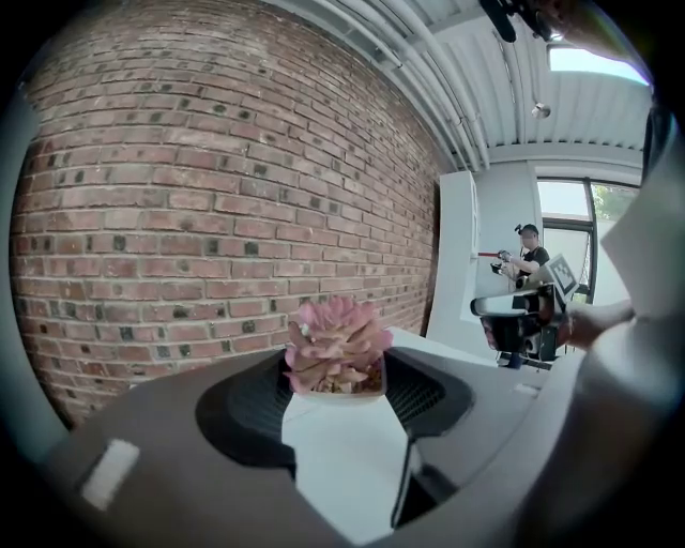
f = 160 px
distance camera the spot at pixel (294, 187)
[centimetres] 48
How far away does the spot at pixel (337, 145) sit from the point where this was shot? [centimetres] 56
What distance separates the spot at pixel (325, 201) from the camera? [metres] 0.56
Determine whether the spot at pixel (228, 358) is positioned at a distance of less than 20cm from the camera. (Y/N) N
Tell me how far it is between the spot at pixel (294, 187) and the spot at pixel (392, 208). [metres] 0.56
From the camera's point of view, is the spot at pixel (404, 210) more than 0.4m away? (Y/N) Y
